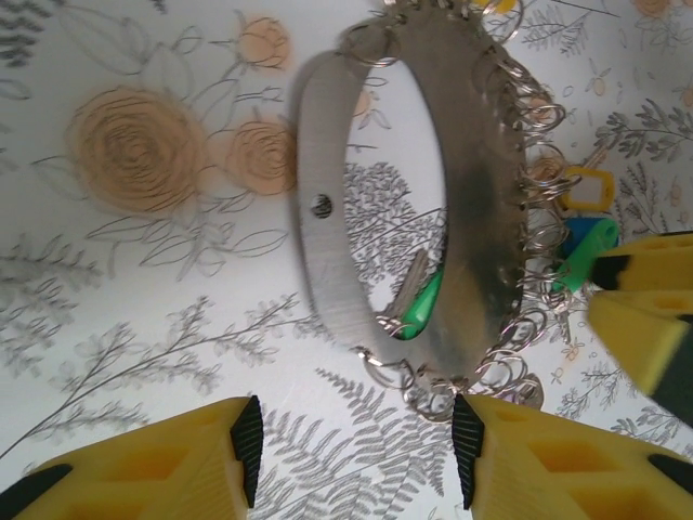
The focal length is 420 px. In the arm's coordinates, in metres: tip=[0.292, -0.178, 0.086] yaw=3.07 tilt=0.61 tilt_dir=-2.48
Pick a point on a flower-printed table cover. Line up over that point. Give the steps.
Flower-printed table cover: pixel (155, 293)
Going straight down, the gripper lands at: (267, 343)
Gap right in the picture ~ -0.038 m
Gap up in the picture ~ 0.022 m
Picture right, in the arm's axes = (cos(yaw), sin(yaw)) = (cos(3.07), sin(3.07)) = (-0.997, 0.072)
Picture up, in the arm's axes = (-sin(yaw), cos(yaw)) = (-0.072, -0.997)
Move = gap right * picture right + gap up * picture up = -0.038 * (-0.997, 0.072) + 0.022 * (-0.072, -0.997) = (0.036, -0.025) m
Goal = tip + move = (0.292, -0.178) + (0.036, -0.025) = (0.328, -0.203) m
Length of the move = sqrt(0.036**2 + (-0.025)**2) = 0.044 m
Lined up before moving (within 0.02 m)? 0.044 >= 0.02, so no
